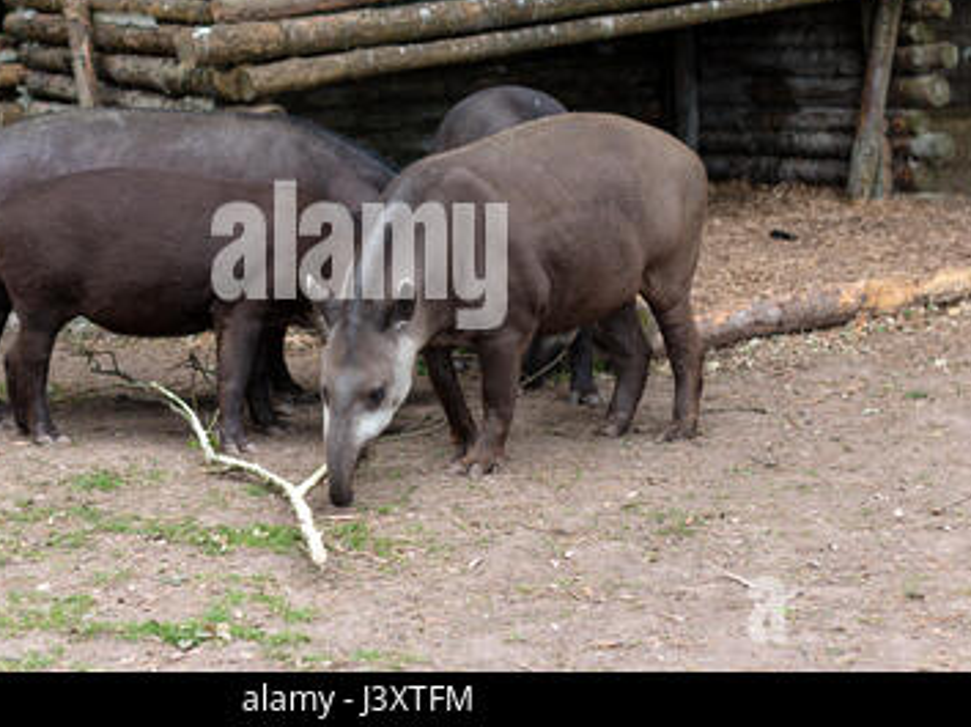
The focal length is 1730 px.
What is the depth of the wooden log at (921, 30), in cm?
1255.5
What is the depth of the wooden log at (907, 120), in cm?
1267.2
